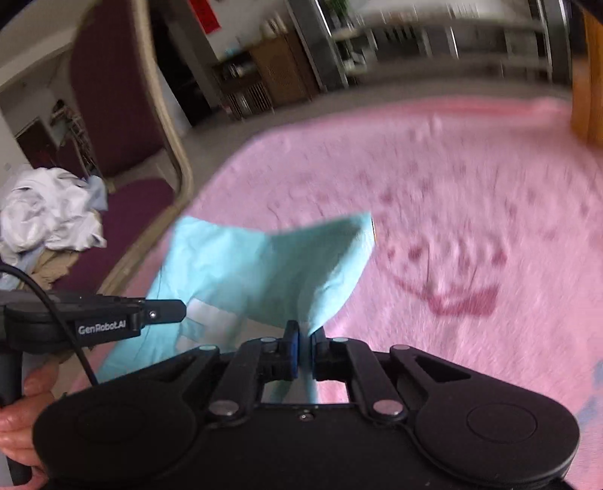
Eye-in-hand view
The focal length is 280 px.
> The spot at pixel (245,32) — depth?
roughly 183.3 cm
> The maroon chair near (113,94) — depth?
roughly 40.7 cm
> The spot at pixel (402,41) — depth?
roughly 149.2 cm
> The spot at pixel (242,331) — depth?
roughly 18.0 cm
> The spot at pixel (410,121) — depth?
roughly 35.1 cm
